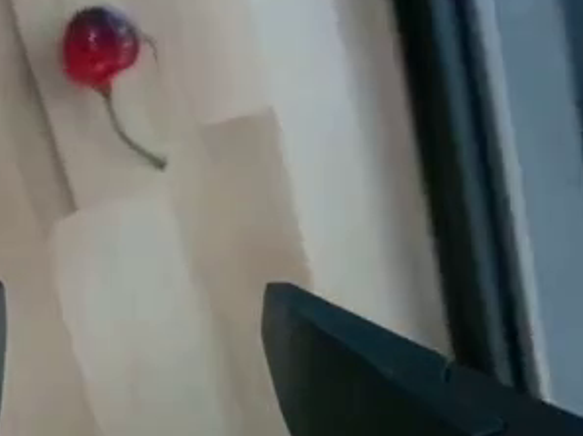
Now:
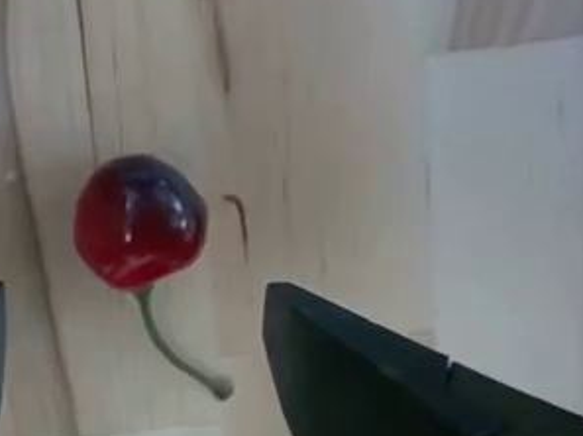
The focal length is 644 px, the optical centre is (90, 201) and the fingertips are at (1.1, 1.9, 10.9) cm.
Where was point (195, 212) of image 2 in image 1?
[132, 34]
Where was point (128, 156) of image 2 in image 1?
[87, 8]
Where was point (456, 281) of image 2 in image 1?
[277, 70]
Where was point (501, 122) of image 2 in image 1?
out of view
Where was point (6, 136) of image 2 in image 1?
[6, 14]
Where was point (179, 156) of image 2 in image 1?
[115, 8]
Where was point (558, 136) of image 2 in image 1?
out of view
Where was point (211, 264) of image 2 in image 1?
[139, 81]
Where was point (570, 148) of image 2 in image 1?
out of view
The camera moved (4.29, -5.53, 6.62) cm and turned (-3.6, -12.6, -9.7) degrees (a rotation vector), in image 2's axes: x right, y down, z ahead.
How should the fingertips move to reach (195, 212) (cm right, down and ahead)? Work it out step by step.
In image 1: (132, 34)
Lens distortion: small
Without the rotation = (132, 34) rotated by (3.6, 12.6, 9.7) degrees = (314, 4)
Parallax in y = 4 - 212 = -208 px
Pixels from centre = 4 - 201 = -197 px
Depth = (focal length * move down - pixels from centre * move ahead) / parallax = (644 * (-5.53) - (-197) * 6.62) / (-208) = (-3561.32 - (-1304.14)) / (-208) = -2257.18 / (-208) = 10.9 cm
Right of the camera = (x - centre x) * depth / focal length = (195 - 90) * 10.9 / 644 = 1.8 cm
Down from the camera = (y - centre y) * depth / focal length = (212 - 201) * 10.9 / 644 = 0.2 cm
From the fingertips = (right, down, depth) - fingertips = (1.8, 0.2, 10.9) - (1.1, 1.9, 10.9) = (0.7, -1.7, 0.0) cm
Between the fingers? maybe
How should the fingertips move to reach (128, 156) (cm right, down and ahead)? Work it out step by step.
In image 1: (87, 8)
Lens distortion: small
Without the rotation = (87, 8) rotated by (3.6, 12.6, 9.7) degrees = (270, -29)
Parallax in y = -29 - 156 = -185 px
Pixels from centre = -29 - 201 = -230 px
Depth = (focal length * move down - pixels from centre * move ahead) / parallax = (644 * (-5.53) - (-230) * 6.62) / (-185) = (-3561.32 - (-1522.6)) / (-185) = -2038.72 / (-185) = 11.0 cm
Right of the camera = (x - centre x) * depth / focal length = (128 - 90) * 11.0 / 644 = 0.6 cm
Down from the camera = (y - centre y) * depth / focal length = (156 - 201) * 11.0 / 644 = -0.8 cm
From the fingertips = (right, down, depth) - fingertips = (0.6, -0.8, 11.0) - (1.1, 1.9, 10.9) = (-0.5, -2.7, 0.1) cm
Between the fingers? no
